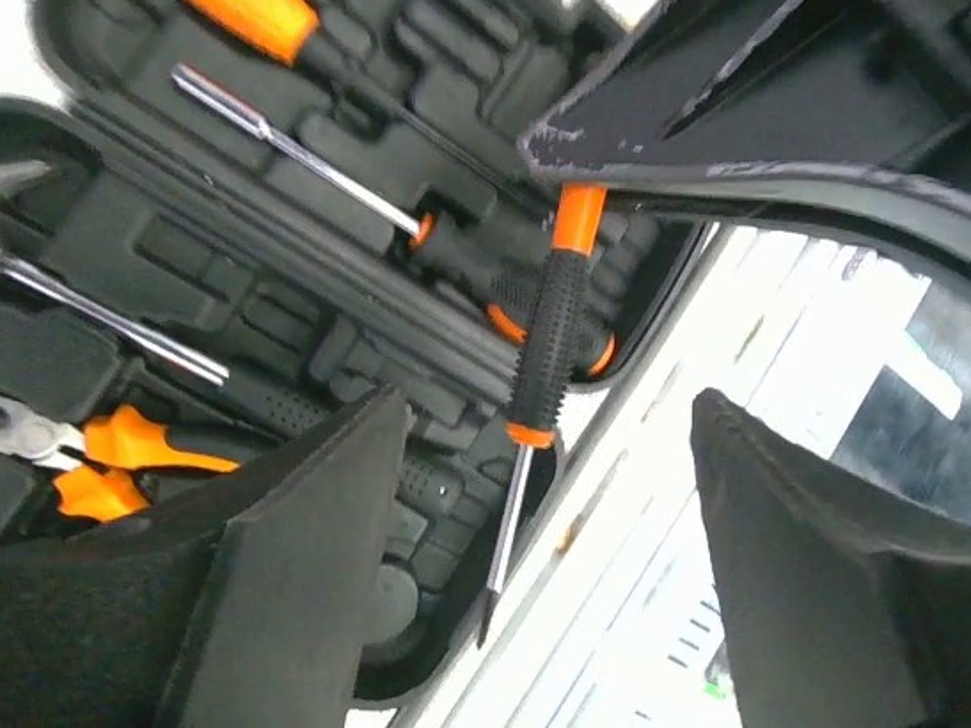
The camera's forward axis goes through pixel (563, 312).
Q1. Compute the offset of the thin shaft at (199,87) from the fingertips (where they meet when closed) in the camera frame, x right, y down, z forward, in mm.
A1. (-126, -99, 96)

